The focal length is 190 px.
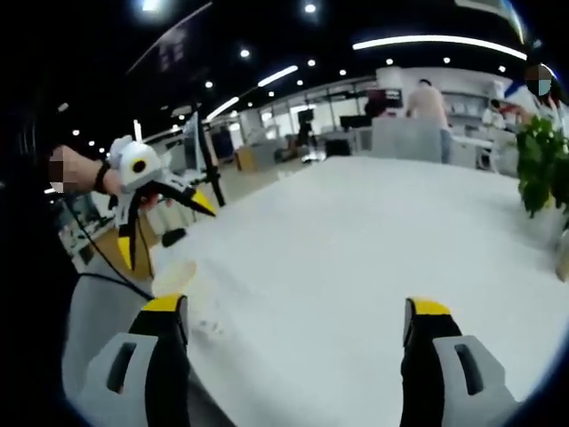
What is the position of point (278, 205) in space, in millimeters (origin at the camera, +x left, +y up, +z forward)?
(48, 38, 630)

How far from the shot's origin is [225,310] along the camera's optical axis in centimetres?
26.6

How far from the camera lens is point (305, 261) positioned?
0.345 metres

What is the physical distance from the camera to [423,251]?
0.288 m

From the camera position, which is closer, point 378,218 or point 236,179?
point 378,218

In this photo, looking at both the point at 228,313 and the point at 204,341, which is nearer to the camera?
the point at 204,341

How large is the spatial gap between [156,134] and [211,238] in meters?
6.205

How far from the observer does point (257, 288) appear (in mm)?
302

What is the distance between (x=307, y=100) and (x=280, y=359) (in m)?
6.110

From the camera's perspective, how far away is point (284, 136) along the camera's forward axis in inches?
201.61

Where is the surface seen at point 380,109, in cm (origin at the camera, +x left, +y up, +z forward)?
(-135.6, 166.4, 238.4)

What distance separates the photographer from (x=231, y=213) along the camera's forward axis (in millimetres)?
652

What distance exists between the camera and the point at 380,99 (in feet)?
7.433

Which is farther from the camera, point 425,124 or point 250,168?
point 250,168

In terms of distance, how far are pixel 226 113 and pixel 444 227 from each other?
6.206 metres

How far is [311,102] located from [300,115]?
1.110m

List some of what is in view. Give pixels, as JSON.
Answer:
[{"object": "cup", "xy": [174, 275]}]

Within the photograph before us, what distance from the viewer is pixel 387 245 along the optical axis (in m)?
0.331
